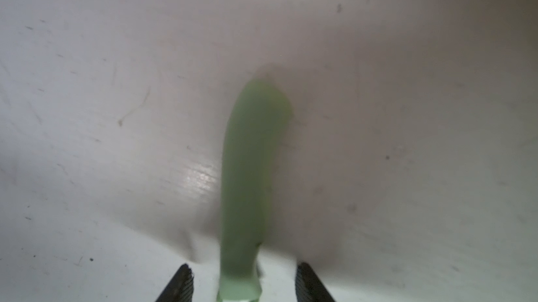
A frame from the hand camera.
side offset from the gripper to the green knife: Right by 6 mm.
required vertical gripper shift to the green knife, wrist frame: Up by 65 mm.
